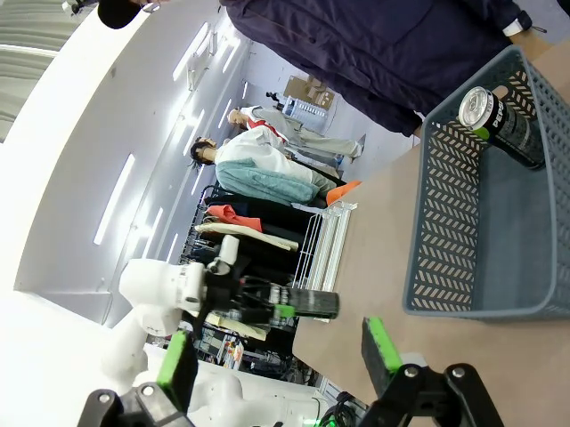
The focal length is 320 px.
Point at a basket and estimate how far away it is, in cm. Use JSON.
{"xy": [490, 257], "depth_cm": 40.1}
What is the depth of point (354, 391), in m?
0.621
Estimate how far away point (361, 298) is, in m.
0.761
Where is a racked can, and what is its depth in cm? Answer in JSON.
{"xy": [484, 113], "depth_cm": 31.4}
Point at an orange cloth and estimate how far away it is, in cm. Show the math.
Location: (224, 213)
Edges: (211, 206), (261, 229)
Size in pixels = √((261 − 211)² + (229 − 206)²) = 55 px
Physical size ≈ 34.2 cm
Distance = focal length × physical size / size in pixels = 320 × 34.2 / 55 = 199.0 cm
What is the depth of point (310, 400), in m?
0.958
